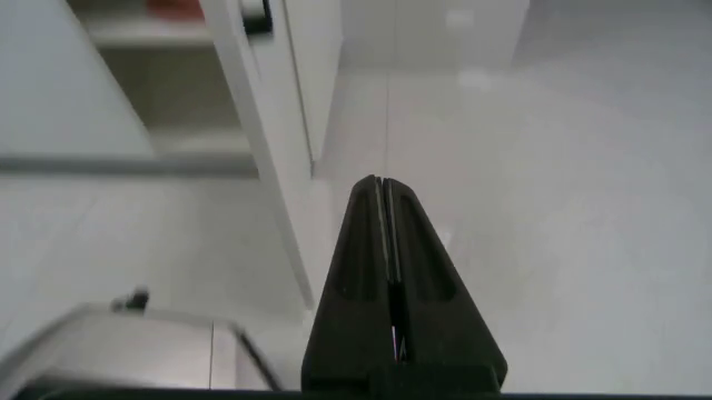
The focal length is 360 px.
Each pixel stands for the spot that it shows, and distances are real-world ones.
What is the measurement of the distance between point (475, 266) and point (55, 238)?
1036 mm

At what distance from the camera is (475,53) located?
4.345ft

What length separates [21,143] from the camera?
0.918m

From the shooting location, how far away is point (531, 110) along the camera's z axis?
3.832ft

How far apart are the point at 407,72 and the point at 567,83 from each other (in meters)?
0.552

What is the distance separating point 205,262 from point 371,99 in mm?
731

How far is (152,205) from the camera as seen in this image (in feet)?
3.143

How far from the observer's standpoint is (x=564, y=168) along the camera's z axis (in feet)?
3.326

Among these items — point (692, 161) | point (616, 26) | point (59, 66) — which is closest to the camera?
point (59, 66)

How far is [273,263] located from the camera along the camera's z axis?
0.840m

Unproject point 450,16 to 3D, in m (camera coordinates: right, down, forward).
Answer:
(0.318, -0.623, 1.221)

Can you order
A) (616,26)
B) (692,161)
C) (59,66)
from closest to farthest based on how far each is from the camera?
(59,66)
(692,161)
(616,26)

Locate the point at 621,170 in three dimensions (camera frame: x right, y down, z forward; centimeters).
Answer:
(73.6, -8.3, 100.2)

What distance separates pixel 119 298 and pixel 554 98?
53.90 inches

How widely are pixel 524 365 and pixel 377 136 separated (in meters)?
0.705

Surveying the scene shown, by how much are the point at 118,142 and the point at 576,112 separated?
4.361 feet

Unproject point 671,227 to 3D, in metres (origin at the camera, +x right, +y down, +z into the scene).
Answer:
(0.776, 0.066, 0.888)

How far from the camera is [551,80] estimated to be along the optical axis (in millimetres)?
1265

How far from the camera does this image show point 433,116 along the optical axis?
116.0 centimetres

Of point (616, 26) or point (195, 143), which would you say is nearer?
point (195, 143)

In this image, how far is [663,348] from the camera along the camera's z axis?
716 mm

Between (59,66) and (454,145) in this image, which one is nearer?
(59,66)
